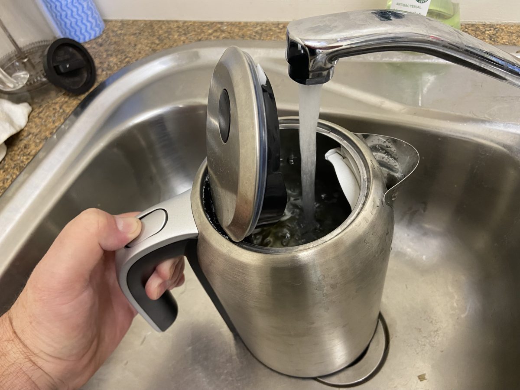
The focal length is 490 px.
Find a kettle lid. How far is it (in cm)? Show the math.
Pixel: (243, 146)
Opposite edges: (235, 46), (248, 235)
Span in the image = √((248 - 235)² + (235 - 46)²) = 189 px
Real span ≈ 12.3 cm
Distance = focal length · real span / span in the image = 490 · 12.3 / 189 = 31.9 cm
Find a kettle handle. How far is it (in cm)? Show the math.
Pixel: (154, 251)
Opposite edges: (139, 313), (173, 197)
Span in the image = √((173 - 139)² + (313 - 197)²) = 121 px
Real span ≈ 10.0 cm
Distance = focal length · real span / span in the image = 490 · 10.0 / 121 = 40.5 cm
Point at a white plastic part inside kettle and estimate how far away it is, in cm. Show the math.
Pixel: (344, 176)
Opposite edges: (332, 148), (355, 205)
Span in the image = √((355 - 332)² + (205 - 148)²) = 61 px
Real span ≈ 5.1 cm
Distance = focal length · real span / span in the image = 490 · 5.1 / 61 = 41.0 cm
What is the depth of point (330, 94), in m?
0.557
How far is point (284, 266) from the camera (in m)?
0.344
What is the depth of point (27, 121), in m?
0.588
